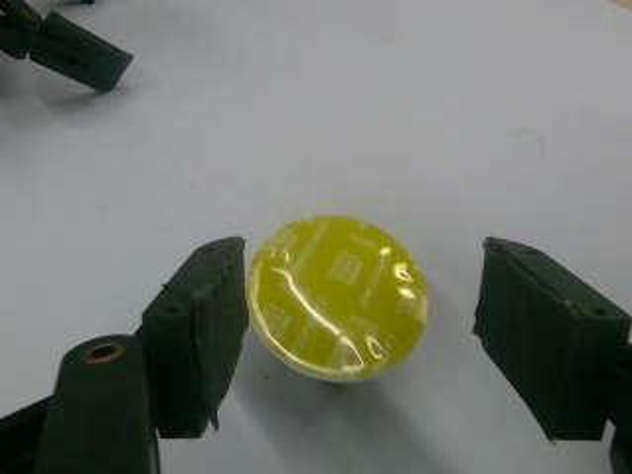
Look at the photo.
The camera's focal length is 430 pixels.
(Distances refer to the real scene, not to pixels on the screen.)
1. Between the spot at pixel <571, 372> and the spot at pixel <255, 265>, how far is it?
Approx. 0.084 m
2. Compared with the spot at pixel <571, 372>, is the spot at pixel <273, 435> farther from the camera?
Yes
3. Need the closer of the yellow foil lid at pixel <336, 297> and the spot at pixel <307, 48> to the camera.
The yellow foil lid at pixel <336, 297>
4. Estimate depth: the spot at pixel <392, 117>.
Approx. 0.225 m
